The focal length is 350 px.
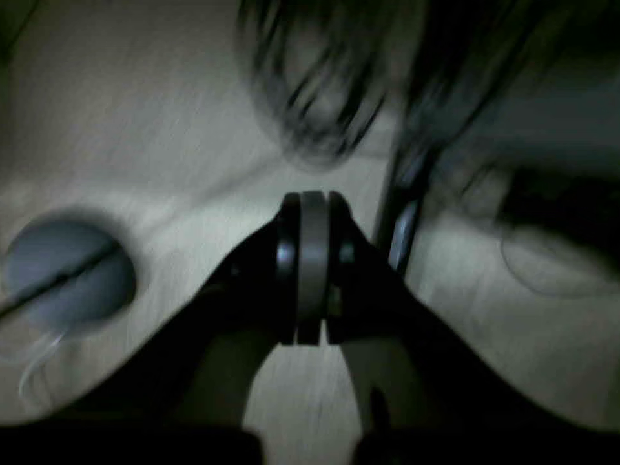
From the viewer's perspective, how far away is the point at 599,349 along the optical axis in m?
0.259

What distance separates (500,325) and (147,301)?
0.873 feet

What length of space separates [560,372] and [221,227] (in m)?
0.280

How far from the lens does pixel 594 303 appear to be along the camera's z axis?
25.0 centimetres

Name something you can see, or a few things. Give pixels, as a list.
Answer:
- round grey disc (50, 252)

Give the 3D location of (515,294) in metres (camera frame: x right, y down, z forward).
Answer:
(0.147, 0.044, 0.248)

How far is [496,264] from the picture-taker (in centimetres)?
24.2

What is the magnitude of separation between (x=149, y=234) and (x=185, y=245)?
2.6 centimetres

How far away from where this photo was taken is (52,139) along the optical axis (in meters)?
0.236

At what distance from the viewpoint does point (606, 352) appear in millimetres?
260

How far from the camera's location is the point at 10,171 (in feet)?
0.793

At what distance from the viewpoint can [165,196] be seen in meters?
0.248

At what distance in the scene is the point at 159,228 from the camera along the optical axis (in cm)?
25.5

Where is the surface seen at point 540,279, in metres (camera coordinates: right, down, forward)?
(0.164, 0.034, 0.245)

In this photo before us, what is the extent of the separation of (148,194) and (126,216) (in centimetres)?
2.4
